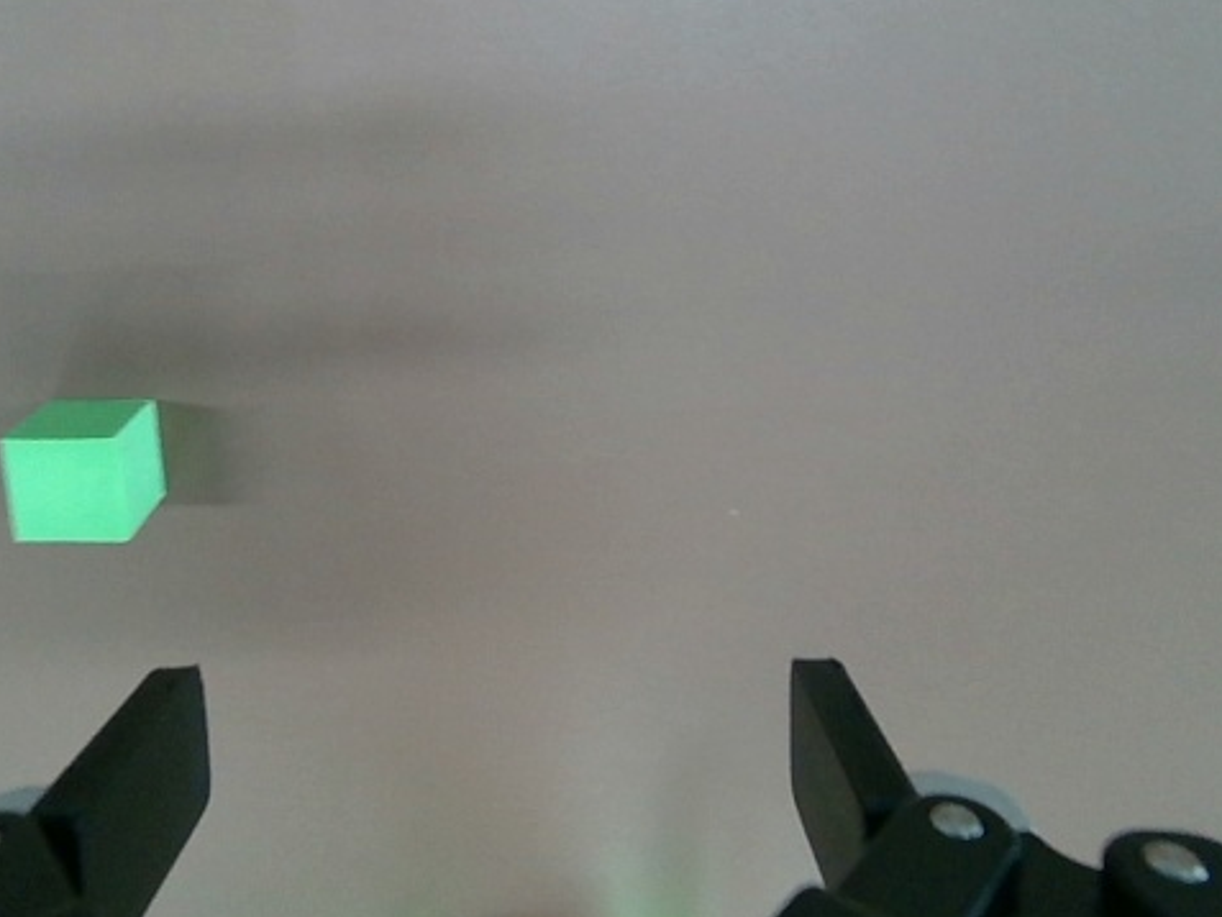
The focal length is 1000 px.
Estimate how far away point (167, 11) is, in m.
0.517
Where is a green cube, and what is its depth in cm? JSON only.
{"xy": [83, 467], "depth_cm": 52.4}
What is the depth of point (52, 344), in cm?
56.5
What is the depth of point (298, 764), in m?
0.653
